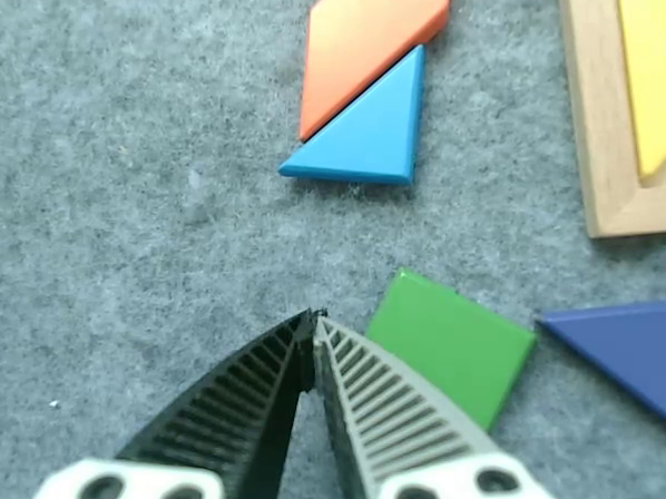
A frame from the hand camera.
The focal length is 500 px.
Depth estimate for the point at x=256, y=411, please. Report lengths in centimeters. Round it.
9 cm

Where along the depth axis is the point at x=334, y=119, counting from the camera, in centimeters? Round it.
13 cm

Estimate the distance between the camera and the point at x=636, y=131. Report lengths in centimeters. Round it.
11 cm

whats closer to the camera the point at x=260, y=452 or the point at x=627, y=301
the point at x=260, y=452

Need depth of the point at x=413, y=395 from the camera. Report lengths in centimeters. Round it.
9 cm

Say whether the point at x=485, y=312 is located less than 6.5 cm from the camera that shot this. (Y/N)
N

